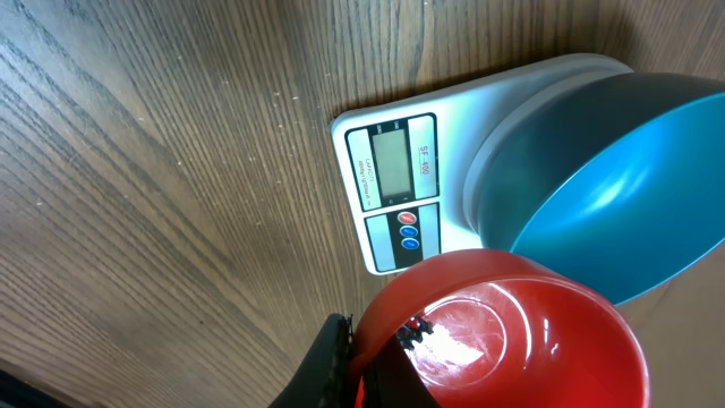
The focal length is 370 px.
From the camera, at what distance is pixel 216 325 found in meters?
0.327

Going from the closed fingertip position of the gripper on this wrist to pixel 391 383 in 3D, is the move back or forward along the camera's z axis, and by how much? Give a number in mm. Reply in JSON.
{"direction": "back", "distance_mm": 33}

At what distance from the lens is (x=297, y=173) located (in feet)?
0.809

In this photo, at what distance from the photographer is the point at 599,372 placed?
0.104 m

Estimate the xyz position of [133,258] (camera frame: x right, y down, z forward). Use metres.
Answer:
(-0.162, 0.038, 0.257)

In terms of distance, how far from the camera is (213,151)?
221 mm

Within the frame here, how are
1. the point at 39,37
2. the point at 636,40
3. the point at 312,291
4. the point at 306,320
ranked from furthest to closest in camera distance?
the point at 306,320 > the point at 312,291 > the point at 636,40 > the point at 39,37

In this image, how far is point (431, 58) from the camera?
21.8 centimetres

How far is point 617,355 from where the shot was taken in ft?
0.325

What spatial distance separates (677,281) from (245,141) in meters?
0.608

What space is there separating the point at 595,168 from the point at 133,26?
0.290 metres

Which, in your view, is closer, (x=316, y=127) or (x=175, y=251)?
(x=316, y=127)

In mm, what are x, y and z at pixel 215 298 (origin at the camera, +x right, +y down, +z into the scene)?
(-123, 77, 304)

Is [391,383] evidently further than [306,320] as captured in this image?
No

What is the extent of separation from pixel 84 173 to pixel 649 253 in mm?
371

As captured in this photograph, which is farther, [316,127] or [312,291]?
[312,291]

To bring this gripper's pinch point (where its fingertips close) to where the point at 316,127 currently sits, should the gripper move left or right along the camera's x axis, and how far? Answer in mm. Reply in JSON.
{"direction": "left", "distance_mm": 28}

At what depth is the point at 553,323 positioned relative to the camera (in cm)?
10.8

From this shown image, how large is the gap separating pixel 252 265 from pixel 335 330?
8.83 inches

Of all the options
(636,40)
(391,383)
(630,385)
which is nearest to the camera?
(391,383)

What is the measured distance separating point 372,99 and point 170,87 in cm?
11.2

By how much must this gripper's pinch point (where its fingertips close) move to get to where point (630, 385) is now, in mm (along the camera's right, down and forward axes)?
(74, 16, 4)

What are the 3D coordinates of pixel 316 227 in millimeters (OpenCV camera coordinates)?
(-36, 17, 281)

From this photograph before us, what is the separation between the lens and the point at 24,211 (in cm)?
21.5

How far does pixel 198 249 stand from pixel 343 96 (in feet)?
0.501

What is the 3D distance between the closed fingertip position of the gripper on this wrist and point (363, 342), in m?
0.016

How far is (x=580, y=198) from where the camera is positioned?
0.273 meters
